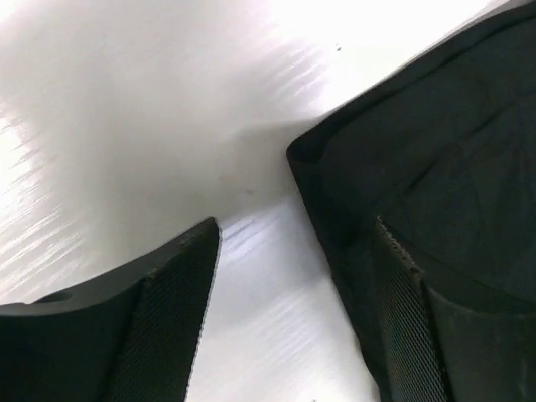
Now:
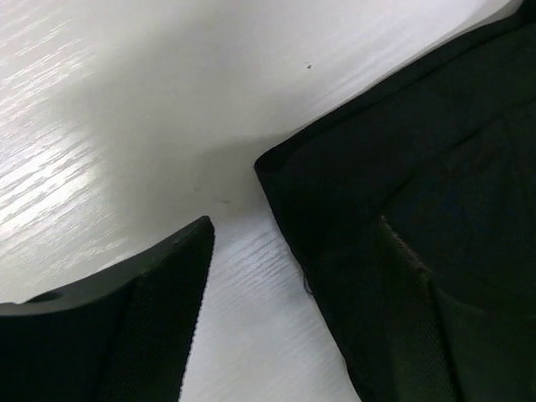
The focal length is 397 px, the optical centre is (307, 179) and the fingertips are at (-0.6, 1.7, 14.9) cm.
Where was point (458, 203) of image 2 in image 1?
[473, 188]
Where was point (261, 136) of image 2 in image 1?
[292, 121]
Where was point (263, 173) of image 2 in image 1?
[294, 162]
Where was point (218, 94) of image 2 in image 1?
[248, 75]
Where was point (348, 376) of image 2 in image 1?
[362, 358]
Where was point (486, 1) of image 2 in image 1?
out of view
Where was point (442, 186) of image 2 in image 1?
[460, 173]
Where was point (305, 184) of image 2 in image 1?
[335, 171]
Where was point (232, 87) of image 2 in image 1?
[263, 68]
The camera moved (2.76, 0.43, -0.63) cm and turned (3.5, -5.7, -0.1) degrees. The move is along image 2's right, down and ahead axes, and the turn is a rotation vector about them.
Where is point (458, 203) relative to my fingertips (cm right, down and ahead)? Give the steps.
In image 1: (473, 188)
Lens distortion: small
With the camera's turn undone = (473, 188) rotated by (-3.5, 5.7, 0.1) degrees = (522, 214)
Parallax in x = 522 - 458 = 64 px
Pixels from centre = 522 - 307 = 215 px
Depth = (focal length * move right - pixels from centre * move ahead) / parallax = (397 * 2.76 - 215 * (-0.63)) / 64 = (1095.72 - (-135.45)) / 64 = 1231.17 / 64 = 19.2 cm
Right of the camera = (x - centre x) * depth / focal length = (458 - 307) * 19.2 / 397 = 7.3 cm
Down from the camera = (y - centre y) * depth / focal length = (203 - 179) * 19.2 / 397 = 1.2 cm
Offset = (right, down, depth) - fingertips = (7.3, 1.2, 19.2) - (-0.6, 1.7, 14.9) = (7.9, -0.5, 4.3) cm
Would closing now pinch that exact spot? no
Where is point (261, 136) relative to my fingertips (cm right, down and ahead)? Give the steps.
In image 1: (292, 121)
Lens distortion: small
With the camera's turn undone = (292, 121) rotated by (-3.5, 5.7, 0.1) degrees = (332, 146)
Parallax in x = 332 - 261 = 71 px
Pixels from centre = 332 - 307 = 25 px
Depth = (focal length * move right - pixels from centre * move ahead) / parallax = (397 * 2.76 - 25 * (-0.63)) / 71 = (1095.72 - (-15.75)) / 71 = 1111.47 / 71 = 15.7 cm
Right of the camera = (x - centre x) * depth / focal length = (261 - 307) * 15.7 / 397 = -1.8 cm
Down from the camera = (y - centre y) * depth / focal length = (136 - 179) * 15.7 / 397 = -1.7 cm
Offset = (right, down, depth) - fingertips = (-1.8, -1.7, 15.7) - (-0.6, 1.7, 14.9) = (-1.2, -3.4, 0.8) cm
Would closing now pinch that exact spot? no
